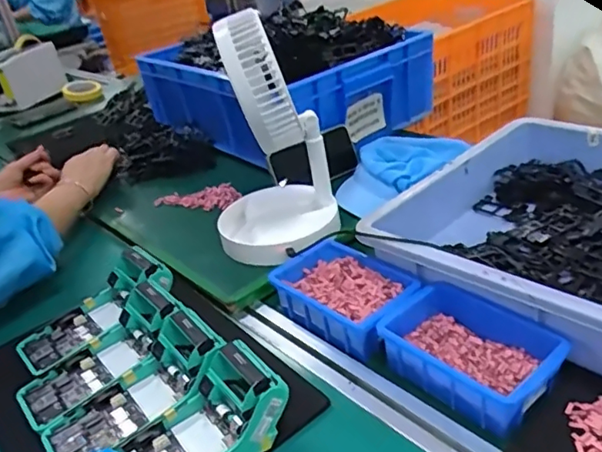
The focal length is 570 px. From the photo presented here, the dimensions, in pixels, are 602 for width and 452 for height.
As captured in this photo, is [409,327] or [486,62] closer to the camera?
[409,327]

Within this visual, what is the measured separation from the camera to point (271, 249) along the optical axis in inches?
27.20

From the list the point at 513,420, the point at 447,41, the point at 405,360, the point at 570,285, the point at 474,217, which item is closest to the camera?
the point at 513,420

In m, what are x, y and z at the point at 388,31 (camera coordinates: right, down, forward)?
(0.144, -0.322, 0.944)

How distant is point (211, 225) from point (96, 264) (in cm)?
17.7

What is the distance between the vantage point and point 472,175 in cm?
72.0

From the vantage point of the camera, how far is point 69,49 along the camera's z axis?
1811 millimetres

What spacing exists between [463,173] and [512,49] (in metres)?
0.834

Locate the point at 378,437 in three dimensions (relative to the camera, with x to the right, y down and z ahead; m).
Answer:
(0.067, 0.184, 0.498)

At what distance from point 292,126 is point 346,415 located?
300 millimetres

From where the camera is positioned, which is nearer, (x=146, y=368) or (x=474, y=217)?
(x=146, y=368)

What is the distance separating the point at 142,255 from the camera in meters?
0.644

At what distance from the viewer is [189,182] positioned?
95.5cm

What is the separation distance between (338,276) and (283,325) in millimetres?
88

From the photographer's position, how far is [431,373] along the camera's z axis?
0.501 m

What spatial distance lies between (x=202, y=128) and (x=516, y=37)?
0.818 metres

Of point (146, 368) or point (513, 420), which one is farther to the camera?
point (146, 368)

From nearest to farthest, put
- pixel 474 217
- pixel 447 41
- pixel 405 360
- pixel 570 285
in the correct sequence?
pixel 405 360 < pixel 570 285 < pixel 474 217 < pixel 447 41

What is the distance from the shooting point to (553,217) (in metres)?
0.664

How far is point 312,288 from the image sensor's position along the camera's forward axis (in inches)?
24.15

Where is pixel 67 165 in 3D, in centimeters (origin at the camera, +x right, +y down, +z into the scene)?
(-35.5, -9.3, 87.4)

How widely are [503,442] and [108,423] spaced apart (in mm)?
341

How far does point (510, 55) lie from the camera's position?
1390 millimetres
